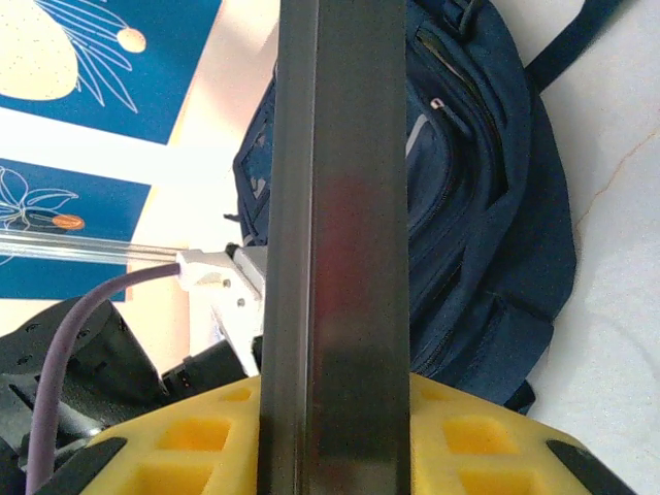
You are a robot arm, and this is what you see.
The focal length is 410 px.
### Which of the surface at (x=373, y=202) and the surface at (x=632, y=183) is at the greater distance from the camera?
Probably the surface at (x=632, y=183).

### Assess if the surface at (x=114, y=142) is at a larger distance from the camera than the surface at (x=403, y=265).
yes

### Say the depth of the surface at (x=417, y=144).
Close to 28.2cm.

